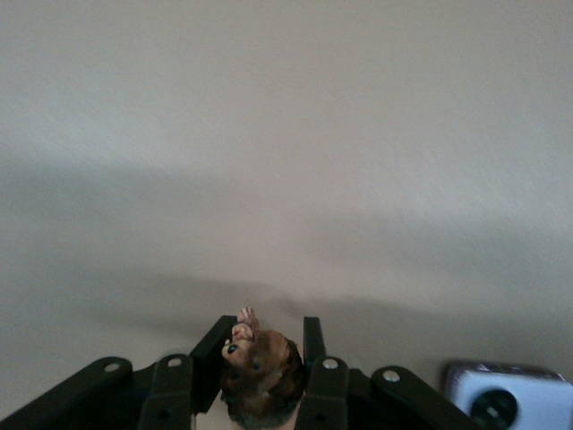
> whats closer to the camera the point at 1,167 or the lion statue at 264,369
the lion statue at 264,369
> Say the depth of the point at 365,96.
206 mm
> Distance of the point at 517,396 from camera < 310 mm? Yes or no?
yes
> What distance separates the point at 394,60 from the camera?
205 mm
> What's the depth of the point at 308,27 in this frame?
204 mm
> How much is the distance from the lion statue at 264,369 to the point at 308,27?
187 mm
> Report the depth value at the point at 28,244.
212 mm
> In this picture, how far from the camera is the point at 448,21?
203 mm
